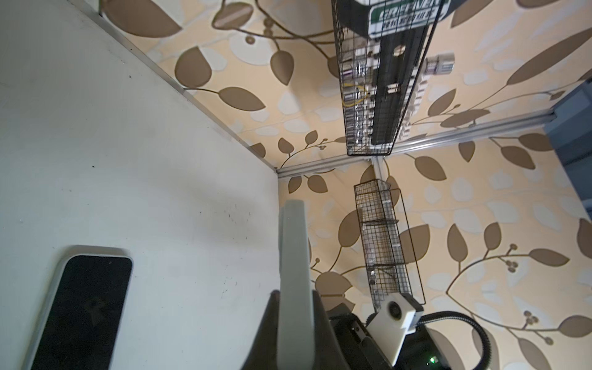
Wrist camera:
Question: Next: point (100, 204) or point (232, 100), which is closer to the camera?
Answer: point (100, 204)

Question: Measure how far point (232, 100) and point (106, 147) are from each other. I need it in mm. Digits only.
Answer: 295

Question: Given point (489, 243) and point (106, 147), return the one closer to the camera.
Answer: point (106, 147)

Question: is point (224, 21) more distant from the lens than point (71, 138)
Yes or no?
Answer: yes

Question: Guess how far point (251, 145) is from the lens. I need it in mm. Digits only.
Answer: 716

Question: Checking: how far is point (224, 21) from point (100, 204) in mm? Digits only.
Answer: 321

